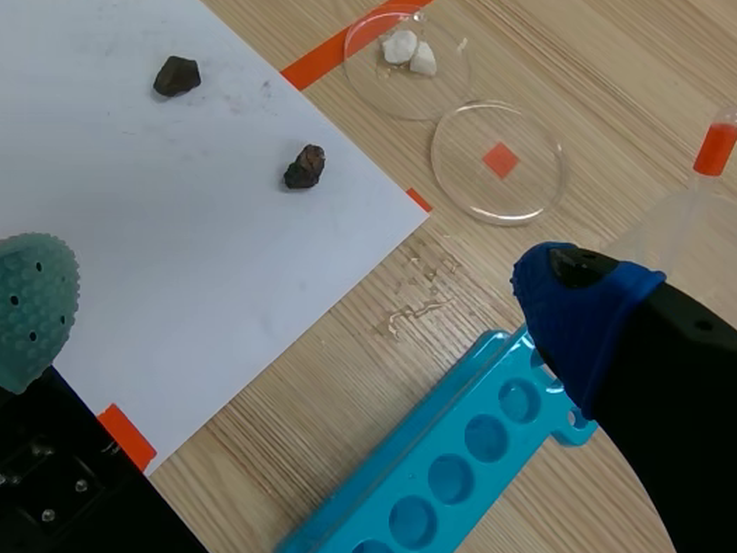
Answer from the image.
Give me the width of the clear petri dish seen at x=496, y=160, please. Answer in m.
0.092 m
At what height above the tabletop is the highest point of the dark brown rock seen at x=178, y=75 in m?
0.016 m
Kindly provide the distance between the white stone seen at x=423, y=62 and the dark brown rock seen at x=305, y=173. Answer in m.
0.124 m
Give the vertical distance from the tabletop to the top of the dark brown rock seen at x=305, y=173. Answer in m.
0.019 m
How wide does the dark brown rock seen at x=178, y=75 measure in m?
0.025 m
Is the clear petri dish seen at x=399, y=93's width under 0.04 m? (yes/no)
no
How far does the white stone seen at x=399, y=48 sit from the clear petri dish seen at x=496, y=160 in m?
0.100 m
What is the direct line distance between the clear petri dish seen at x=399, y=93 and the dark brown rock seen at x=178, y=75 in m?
0.144 m
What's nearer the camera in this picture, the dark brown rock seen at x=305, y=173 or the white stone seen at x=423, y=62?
the dark brown rock
